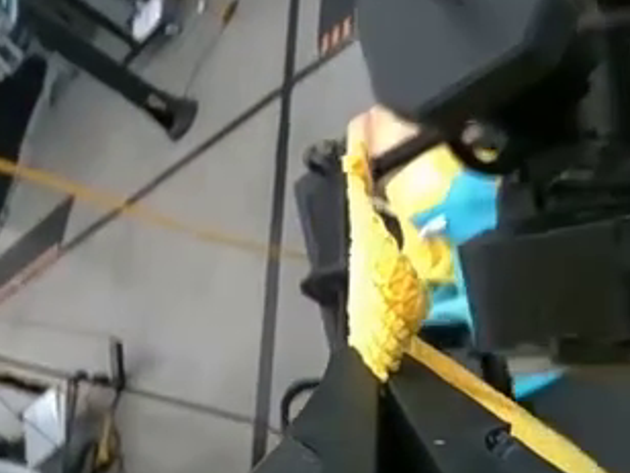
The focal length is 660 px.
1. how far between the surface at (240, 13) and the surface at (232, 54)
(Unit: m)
0.33 m
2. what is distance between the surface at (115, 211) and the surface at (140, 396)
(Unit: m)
1.45 m
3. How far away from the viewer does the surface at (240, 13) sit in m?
3.85 m
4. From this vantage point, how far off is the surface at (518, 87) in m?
0.20 m
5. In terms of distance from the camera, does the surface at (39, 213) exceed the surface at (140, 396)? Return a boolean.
true
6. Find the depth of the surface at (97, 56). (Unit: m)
3.52 m
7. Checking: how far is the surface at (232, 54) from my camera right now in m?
3.67 m
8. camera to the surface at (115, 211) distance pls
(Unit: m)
3.97 m
